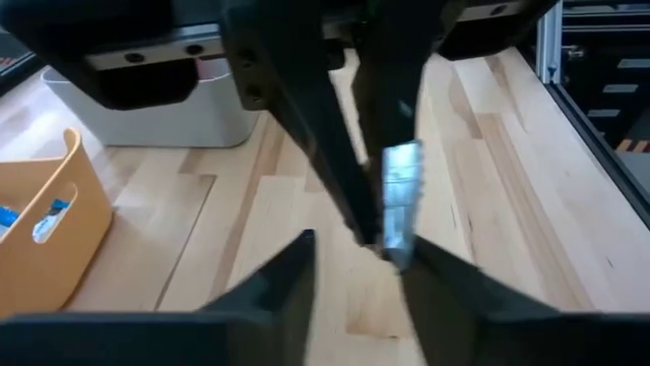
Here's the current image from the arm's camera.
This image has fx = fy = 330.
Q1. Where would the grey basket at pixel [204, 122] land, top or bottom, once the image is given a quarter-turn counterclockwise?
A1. Bottom.

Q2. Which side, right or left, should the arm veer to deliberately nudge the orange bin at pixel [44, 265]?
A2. Left.

